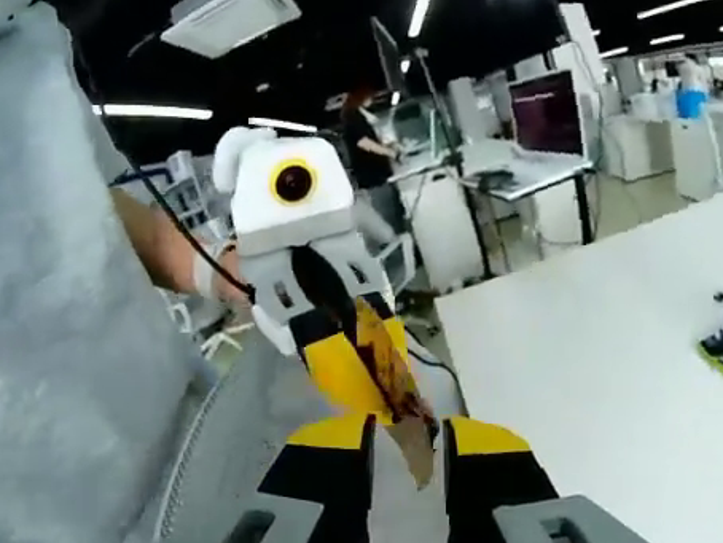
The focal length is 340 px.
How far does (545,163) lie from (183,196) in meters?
5.215

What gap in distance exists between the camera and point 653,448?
0.598ft

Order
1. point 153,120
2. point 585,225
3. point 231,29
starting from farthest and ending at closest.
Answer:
point 153,120
point 231,29
point 585,225

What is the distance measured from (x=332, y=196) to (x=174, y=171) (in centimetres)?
522.8

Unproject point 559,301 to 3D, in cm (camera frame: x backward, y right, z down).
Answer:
(-45.5, 30.4, 4.9)

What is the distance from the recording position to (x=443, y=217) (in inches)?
74.30

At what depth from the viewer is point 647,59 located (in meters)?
2.847

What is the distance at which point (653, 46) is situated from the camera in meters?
2.696

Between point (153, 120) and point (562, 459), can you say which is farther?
point (153, 120)

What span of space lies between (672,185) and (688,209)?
289.1 cm

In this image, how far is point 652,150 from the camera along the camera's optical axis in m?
2.378

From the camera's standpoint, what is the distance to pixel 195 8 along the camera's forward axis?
152.9 centimetres

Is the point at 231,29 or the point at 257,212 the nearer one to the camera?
the point at 257,212

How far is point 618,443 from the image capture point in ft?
0.693

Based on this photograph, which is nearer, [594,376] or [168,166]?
[594,376]

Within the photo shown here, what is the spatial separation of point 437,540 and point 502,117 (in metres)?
5.539

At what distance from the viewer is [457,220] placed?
187.1cm

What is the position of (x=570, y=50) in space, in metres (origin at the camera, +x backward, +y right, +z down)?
(-2.805, 2.422, -2.683)

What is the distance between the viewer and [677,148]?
1715 millimetres

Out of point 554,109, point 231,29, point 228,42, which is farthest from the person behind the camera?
point 228,42

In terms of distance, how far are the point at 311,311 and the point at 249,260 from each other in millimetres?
61

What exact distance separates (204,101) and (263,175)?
468.9 centimetres

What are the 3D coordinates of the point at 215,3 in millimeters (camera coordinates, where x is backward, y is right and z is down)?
(-1554, -1046, -1741)
